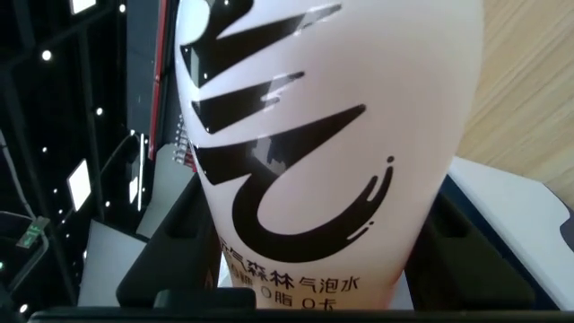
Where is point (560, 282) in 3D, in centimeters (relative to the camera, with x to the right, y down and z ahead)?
(8.1, 3.5, 8.5)

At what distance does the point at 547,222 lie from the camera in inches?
4.27

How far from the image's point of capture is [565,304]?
81 millimetres

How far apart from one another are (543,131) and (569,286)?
4.68 inches

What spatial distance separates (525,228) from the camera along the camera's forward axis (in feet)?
0.34

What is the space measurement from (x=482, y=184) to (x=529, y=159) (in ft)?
0.26

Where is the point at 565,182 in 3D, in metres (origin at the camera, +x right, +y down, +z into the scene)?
(0.145, 0.011, 0.149)

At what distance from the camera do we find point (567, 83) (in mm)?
163

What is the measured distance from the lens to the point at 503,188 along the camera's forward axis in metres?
0.12

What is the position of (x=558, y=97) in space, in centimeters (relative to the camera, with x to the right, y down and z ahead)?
(15.6, -3.6, 16.5)

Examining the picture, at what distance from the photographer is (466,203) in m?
0.12

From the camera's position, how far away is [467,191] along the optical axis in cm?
11.7

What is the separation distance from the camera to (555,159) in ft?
0.51

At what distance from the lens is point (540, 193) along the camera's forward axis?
127 mm
